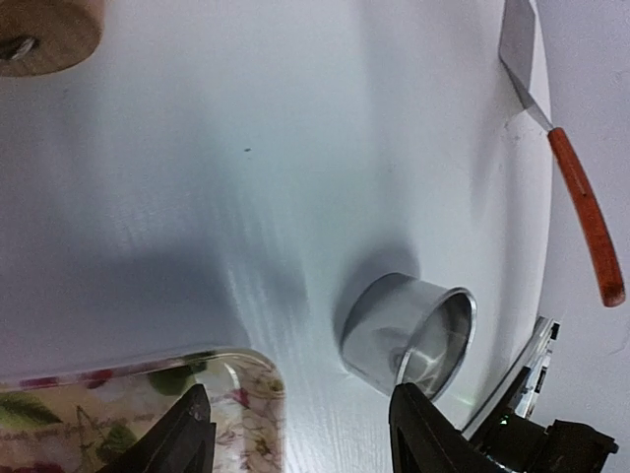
the flowered tray located at [66, 424] fingertip range: 7.7 centimetres
the wooden rolling pin located at [46, 34] fingertip range: 11.2 centimetres
